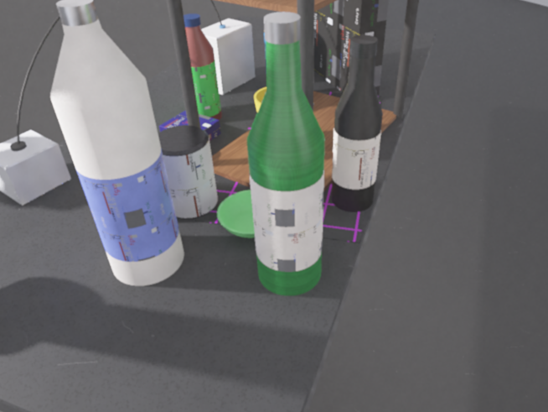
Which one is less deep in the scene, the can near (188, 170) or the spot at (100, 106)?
The spot at (100, 106)

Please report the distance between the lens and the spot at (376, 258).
161.2 cm

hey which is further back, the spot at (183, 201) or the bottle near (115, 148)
The spot at (183, 201)

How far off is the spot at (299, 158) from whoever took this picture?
42.5 cm

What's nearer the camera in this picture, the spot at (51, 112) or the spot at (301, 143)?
The spot at (301, 143)

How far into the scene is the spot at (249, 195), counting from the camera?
65.6 cm

